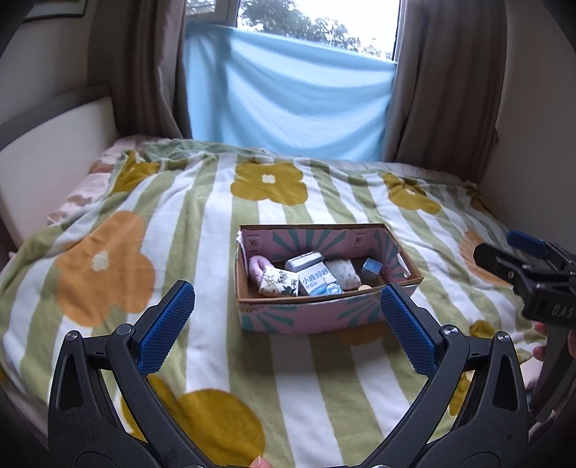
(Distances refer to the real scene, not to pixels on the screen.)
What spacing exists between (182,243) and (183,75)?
0.843 meters

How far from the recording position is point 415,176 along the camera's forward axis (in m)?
0.936

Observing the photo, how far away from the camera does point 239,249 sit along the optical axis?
0.378m

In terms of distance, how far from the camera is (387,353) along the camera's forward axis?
1.075ft

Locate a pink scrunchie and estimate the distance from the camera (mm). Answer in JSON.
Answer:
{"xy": [255, 266], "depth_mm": 403}

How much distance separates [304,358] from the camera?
0.321 meters

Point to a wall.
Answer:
(539, 144)

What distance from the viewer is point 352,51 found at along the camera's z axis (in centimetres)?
86.0

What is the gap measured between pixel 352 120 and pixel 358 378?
1.150m

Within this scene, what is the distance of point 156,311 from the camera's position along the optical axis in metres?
0.083

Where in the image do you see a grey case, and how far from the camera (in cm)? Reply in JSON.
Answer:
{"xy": [304, 260], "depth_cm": 42.8}

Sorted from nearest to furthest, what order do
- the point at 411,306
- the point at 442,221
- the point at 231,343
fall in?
1. the point at 411,306
2. the point at 231,343
3. the point at 442,221

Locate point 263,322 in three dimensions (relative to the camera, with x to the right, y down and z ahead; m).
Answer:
(-0.039, 0.159, 0.322)

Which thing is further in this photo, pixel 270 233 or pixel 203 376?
pixel 270 233

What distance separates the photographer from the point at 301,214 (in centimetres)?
60.5

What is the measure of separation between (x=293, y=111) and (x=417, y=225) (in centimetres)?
80.5

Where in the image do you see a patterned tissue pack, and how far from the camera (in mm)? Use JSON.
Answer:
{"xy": [279, 281], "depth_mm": 360}

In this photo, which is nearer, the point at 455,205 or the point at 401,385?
the point at 401,385

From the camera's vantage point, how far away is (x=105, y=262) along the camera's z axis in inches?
13.19

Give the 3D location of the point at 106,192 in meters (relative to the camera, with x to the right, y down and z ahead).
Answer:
(-0.534, -0.083, 0.485)

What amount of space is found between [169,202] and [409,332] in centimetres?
56.2

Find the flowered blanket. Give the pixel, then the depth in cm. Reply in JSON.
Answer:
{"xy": [201, 230], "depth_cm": 48.1}
